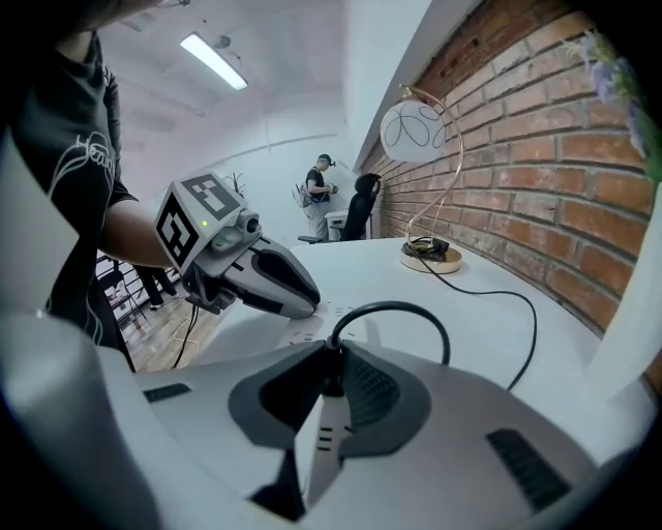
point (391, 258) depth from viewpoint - 41.1 cm
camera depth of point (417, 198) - 72.1 cm
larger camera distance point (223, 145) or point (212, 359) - point (223, 145)
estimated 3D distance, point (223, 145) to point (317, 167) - 206.5 cm
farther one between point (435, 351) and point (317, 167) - point (317, 167)
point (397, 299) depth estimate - 24.1 cm
